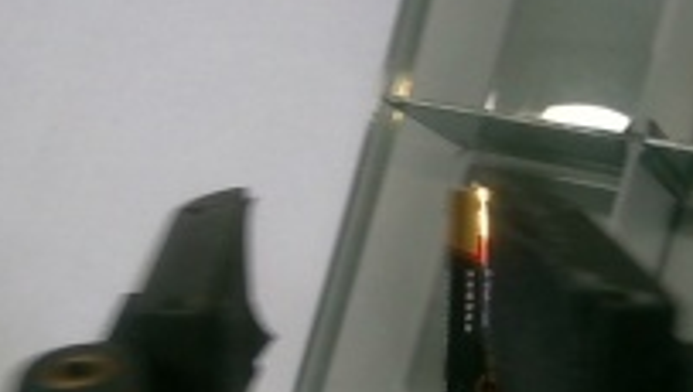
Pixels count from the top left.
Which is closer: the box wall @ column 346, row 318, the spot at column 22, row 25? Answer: The box wall @ column 346, row 318
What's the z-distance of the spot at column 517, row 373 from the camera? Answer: ~98 millimetres
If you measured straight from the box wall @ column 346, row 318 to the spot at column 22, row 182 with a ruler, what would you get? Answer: ~179 millimetres
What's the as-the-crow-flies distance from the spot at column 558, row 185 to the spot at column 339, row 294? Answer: ~56 millimetres
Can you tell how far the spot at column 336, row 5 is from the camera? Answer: ~209 millimetres
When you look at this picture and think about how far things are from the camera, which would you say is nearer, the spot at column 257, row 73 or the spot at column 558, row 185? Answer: The spot at column 558, row 185
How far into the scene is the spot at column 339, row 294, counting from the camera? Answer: ~145 millimetres
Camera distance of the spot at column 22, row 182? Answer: ~274 millimetres
